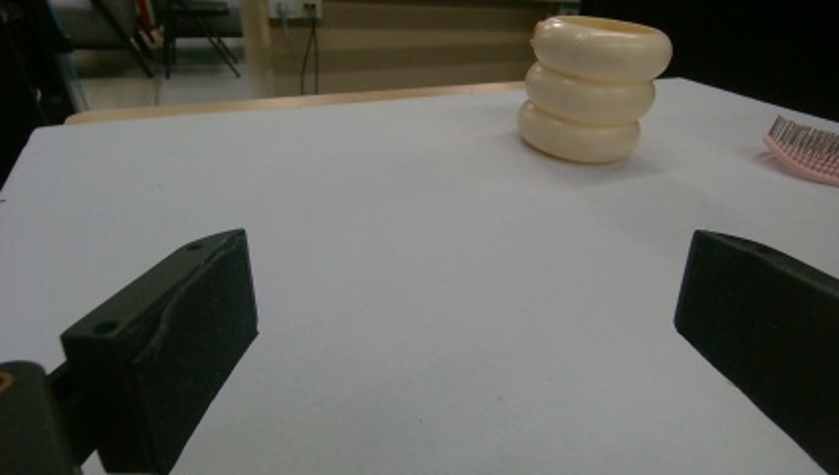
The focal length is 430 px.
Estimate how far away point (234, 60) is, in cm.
315.1
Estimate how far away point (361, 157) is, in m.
0.34
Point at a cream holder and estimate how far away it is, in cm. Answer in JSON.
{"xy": [602, 56], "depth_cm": 30.2}
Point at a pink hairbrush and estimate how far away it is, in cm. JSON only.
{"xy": [802, 145], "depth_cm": 38.1}
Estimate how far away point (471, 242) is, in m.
0.25
